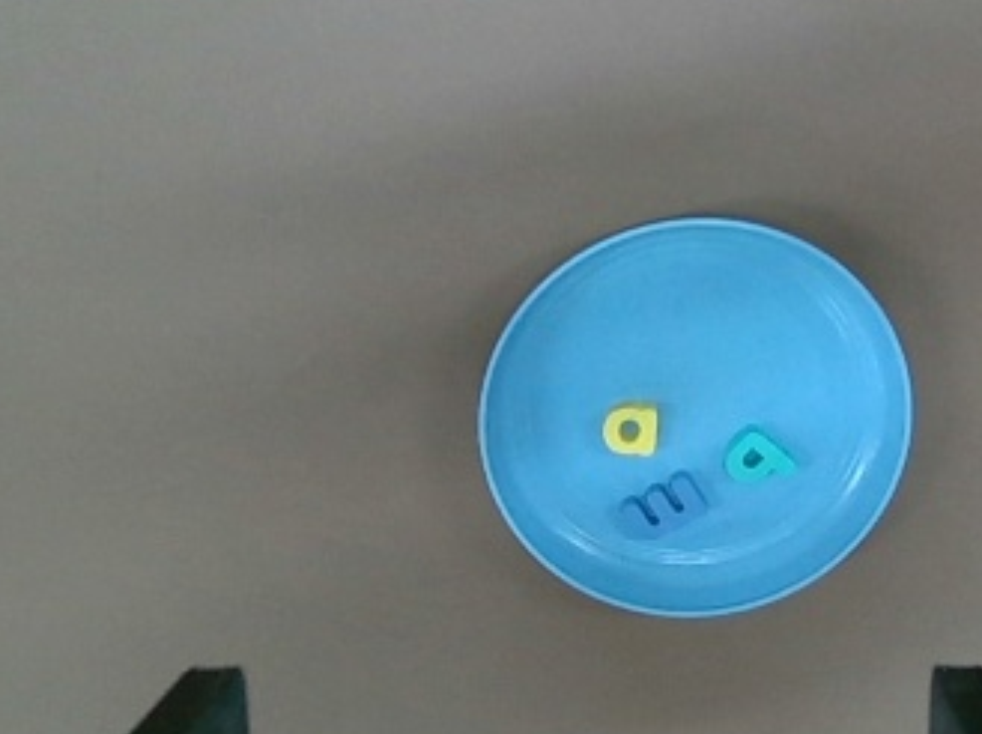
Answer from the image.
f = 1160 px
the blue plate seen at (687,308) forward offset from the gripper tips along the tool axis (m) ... 0.370
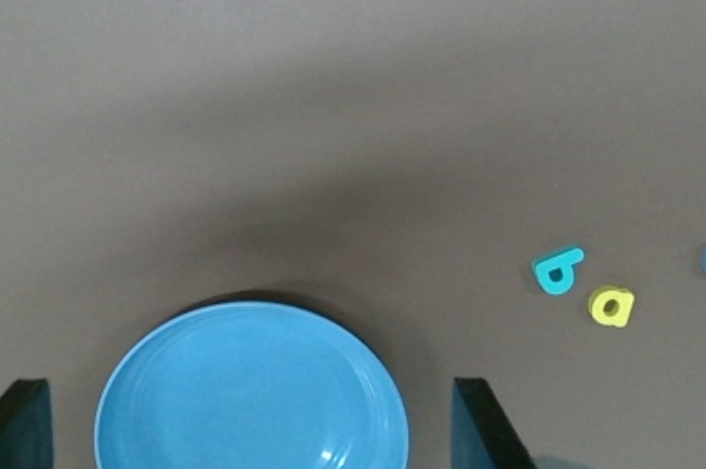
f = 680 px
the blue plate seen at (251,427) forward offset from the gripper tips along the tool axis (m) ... 0.268
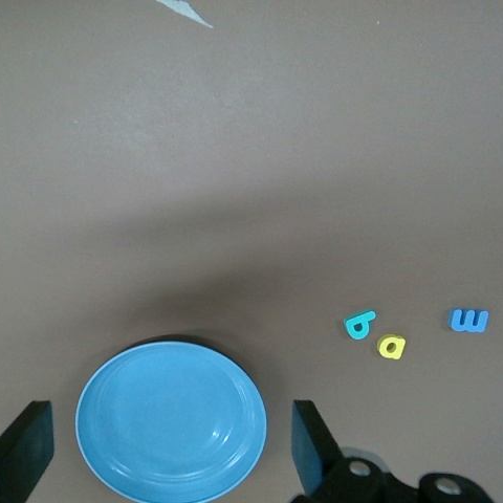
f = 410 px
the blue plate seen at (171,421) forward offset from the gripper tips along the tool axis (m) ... 0.263
